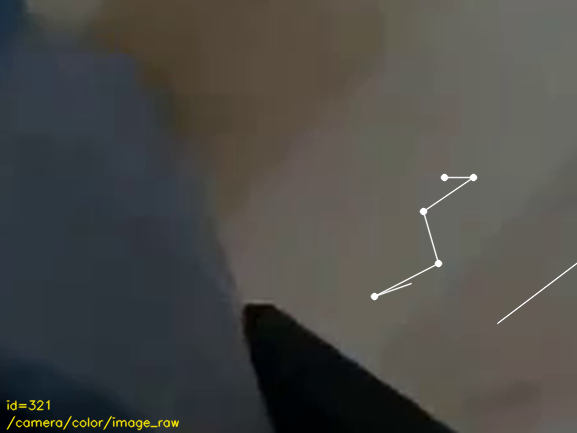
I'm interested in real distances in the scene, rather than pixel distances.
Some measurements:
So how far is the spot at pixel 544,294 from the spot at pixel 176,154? 0.080 m
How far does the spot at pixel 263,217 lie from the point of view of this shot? 0.153 m
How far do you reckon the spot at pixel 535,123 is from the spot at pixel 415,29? 0.030 m
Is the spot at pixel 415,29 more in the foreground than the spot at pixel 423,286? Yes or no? yes
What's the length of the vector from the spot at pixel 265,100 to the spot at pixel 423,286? 0.050 m
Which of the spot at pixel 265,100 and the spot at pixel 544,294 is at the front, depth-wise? the spot at pixel 265,100
